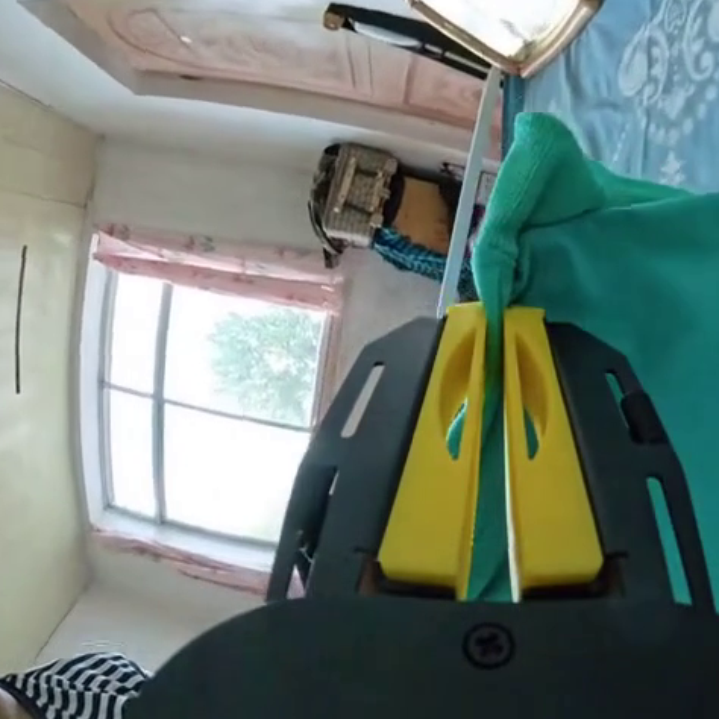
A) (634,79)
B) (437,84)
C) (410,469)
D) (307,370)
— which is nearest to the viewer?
(410,469)

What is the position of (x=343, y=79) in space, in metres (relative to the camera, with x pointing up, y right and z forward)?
(1.219, -0.142, 1.664)

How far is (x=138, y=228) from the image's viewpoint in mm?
3179

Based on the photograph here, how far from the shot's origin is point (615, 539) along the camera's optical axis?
56mm

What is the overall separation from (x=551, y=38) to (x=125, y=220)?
343.6 centimetres

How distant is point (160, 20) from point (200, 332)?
8.492ft

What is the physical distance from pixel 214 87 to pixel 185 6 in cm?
78.2

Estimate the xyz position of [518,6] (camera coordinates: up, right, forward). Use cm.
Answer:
(72.2, 27.3, 63.6)

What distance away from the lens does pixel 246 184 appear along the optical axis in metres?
3.056

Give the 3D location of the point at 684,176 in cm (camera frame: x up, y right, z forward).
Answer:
(17.9, 30.9, 30.3)

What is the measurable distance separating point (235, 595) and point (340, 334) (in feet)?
8.940

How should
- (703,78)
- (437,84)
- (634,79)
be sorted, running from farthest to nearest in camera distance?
(437,84)
(634,79)
(703,78)

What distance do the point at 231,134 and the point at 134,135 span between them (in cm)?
97.2

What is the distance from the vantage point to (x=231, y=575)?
3.799 m

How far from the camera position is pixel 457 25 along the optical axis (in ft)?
2.651

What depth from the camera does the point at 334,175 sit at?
2.307 m

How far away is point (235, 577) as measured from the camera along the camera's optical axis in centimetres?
380.0

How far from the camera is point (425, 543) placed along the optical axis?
6.5 cm

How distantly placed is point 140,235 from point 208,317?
2.848 ft

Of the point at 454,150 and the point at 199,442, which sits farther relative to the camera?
the point at 199,442

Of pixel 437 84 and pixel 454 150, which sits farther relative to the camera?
pixel 454 150

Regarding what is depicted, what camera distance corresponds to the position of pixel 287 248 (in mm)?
3157

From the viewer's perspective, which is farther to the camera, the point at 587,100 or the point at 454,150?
the point at 454,150
